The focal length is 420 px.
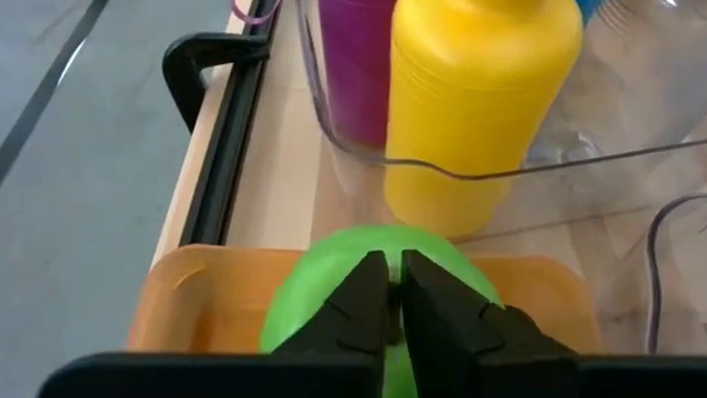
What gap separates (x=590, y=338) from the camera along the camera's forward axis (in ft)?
0.55

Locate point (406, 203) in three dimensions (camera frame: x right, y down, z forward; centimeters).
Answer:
(3.0, 0.2, 23.5)

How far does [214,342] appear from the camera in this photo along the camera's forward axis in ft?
0.73

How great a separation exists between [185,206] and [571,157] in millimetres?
259

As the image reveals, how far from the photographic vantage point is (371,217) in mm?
262

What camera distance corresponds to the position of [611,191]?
0.27 meters

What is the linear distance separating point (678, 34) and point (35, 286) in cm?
148.6

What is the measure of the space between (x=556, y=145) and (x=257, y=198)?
210 millimetres

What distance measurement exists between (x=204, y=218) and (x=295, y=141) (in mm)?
84

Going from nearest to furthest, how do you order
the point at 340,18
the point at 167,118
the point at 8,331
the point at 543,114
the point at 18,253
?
1. the point at 543,114
2. the point at 340,18
3. the point at 8,331
4. the point at 18,253
5. the point at 167,118

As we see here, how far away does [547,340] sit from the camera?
0.06 meters

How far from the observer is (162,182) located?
133.8cm

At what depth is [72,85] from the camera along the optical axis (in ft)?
5.22

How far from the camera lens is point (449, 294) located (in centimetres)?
7.9

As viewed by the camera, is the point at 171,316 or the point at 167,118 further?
the point at 167,118

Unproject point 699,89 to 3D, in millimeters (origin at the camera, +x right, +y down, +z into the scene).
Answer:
(269, -85, 315)
